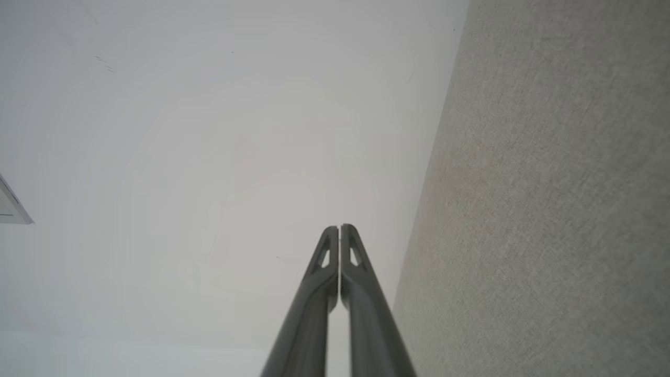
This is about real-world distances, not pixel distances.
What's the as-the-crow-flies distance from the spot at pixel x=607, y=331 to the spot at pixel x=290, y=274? ~62.3 centimeters
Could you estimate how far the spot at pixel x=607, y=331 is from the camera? ~12.3 centimeters
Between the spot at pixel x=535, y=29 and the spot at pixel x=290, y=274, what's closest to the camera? the spot at pixel x=535, y=29
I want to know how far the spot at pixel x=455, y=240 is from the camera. ~28.1 centimeters
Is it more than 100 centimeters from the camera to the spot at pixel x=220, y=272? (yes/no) no
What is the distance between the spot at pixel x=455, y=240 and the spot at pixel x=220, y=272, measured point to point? ~60.2 centimeters
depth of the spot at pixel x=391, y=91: ~53.0 centimeters
